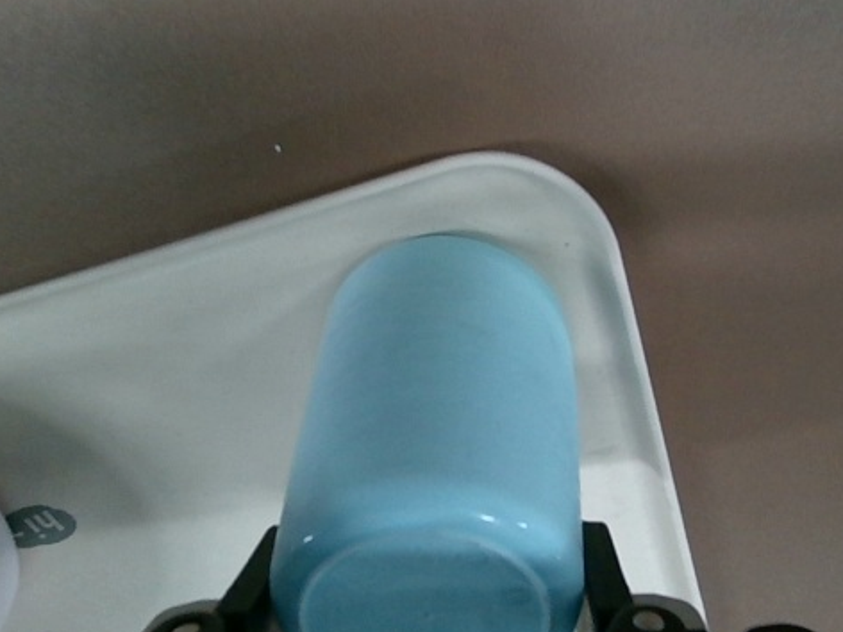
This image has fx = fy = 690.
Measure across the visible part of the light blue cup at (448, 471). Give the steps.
Actual size ≈ 5.8 cm
Opposite edges: (292, 471), (577, 471)
Apparent size = 577 - 292 = 285 px
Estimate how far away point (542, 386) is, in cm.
15.4
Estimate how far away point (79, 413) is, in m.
0.204
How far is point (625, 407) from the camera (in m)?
0.205
